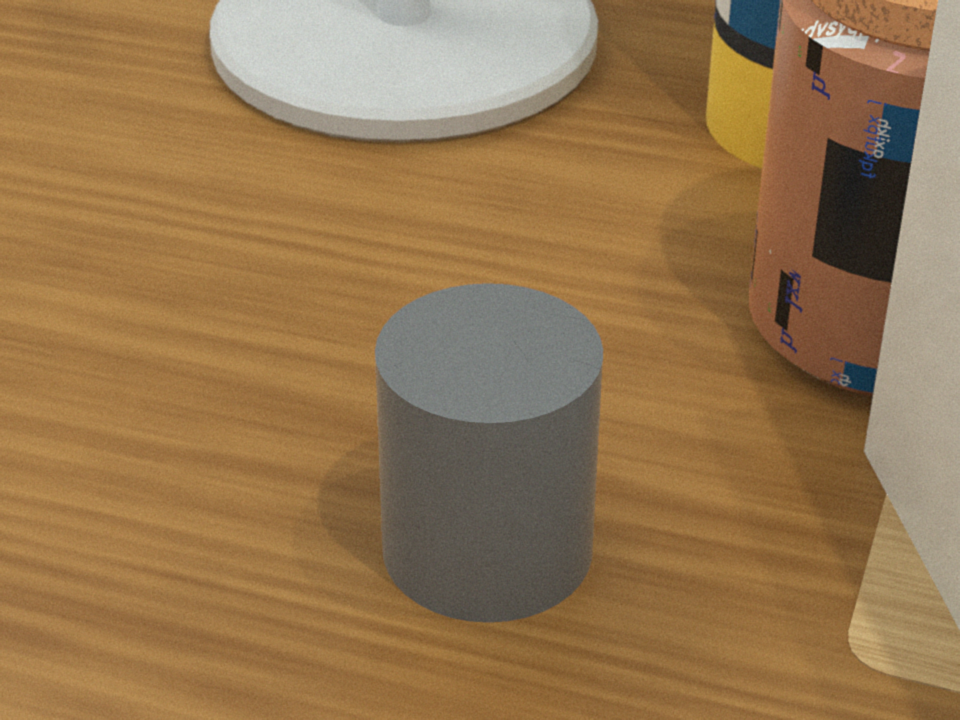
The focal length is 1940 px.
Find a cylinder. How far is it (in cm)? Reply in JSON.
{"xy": [488, 449], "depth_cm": 47.6}
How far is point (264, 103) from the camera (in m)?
0.712
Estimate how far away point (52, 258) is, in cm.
64.5
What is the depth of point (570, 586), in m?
0.519
